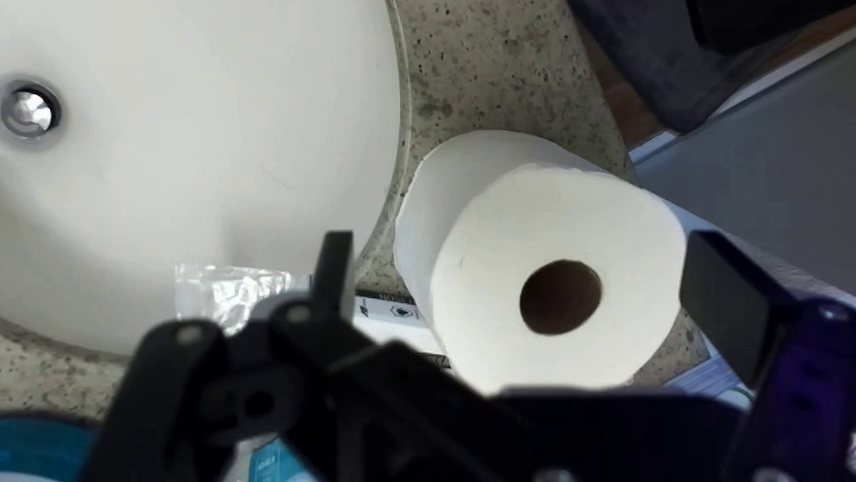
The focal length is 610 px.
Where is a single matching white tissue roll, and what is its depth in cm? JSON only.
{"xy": [546, 241], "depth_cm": 29.5}
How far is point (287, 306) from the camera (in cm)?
11.7
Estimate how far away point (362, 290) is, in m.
0.412
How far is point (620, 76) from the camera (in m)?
1.314
